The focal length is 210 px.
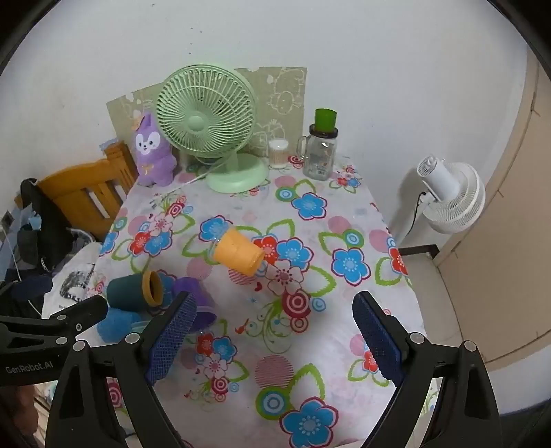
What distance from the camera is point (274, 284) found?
14.36 inches

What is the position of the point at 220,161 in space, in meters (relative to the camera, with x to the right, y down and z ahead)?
(-0.154, -0.215, 0.576)

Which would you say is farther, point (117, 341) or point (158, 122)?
point (158, 122)

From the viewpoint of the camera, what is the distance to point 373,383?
0.806ft

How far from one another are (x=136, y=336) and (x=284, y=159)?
0.57 m

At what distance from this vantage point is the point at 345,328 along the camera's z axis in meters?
0.31

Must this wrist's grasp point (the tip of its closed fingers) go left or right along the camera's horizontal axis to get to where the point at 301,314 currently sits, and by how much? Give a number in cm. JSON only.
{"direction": "right", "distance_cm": 4.4}

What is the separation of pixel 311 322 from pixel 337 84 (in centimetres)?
58.2

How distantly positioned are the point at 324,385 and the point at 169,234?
0.43 m

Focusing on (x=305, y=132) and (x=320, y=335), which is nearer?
(x=320, y=335)

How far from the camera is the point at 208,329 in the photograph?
31.2 cm

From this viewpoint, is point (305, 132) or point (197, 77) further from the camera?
point (305, 132)

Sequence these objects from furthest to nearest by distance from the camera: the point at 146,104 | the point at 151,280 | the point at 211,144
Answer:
the point at 146,104
the point at 211,144
the point at 151,280

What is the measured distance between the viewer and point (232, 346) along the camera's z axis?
11.64 inches

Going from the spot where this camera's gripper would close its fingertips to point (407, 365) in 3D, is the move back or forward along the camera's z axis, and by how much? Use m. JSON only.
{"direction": "back", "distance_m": 0.072}

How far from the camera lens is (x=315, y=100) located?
497 millimetres

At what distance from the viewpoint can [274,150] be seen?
21.27 inches

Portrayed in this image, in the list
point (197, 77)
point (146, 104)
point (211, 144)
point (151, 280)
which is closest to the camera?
point (197, 77)

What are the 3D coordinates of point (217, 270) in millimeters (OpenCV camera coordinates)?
(-106, 64, 383)

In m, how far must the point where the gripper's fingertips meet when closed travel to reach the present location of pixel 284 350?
0.21

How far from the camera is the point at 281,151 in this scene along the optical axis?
0.54 meters

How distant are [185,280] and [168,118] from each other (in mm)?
304

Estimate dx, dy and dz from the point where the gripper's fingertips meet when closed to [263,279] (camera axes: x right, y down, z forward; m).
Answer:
(-0.020, 0.041, 0.241)

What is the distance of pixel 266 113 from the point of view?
1.720 feet

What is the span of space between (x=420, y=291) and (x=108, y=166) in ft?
5.52

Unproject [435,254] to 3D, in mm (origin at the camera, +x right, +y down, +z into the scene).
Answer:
(1135, 129, 1172)

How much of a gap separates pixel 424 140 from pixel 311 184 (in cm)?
50.6
